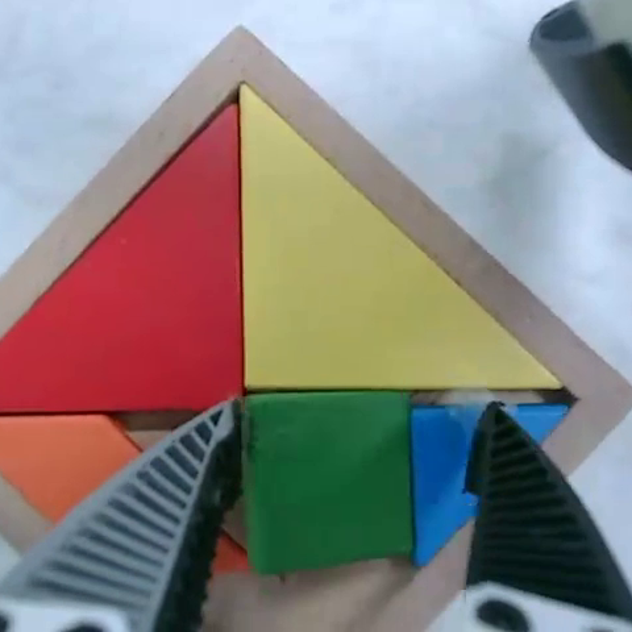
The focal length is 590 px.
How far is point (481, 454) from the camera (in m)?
0.109
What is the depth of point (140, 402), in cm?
13.1
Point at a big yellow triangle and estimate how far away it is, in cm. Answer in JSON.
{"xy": [350, 308], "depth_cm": 13.0}
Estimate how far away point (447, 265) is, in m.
0.130
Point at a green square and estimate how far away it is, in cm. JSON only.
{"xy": [327, 454], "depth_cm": 12.6}
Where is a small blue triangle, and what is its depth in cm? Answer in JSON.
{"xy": [441, 428], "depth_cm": 12.8}
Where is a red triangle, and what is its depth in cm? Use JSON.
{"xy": [137, 328], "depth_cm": 13.2}
